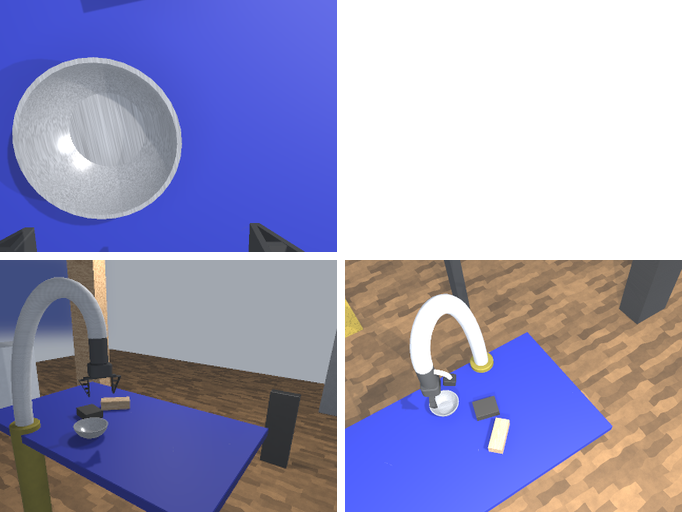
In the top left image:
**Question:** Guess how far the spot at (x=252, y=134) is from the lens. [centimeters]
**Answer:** 23.2 centimeters.

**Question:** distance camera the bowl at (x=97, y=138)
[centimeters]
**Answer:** 22.9 centimeters.

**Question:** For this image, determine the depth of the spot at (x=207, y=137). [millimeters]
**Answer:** 232 millimeters.

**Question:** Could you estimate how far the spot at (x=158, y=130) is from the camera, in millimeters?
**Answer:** 219 millimeters.

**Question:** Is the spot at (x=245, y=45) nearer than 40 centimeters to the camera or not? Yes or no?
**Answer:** Yes.

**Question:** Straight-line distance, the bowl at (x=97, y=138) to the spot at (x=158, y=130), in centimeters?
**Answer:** 4.6 centimeters.

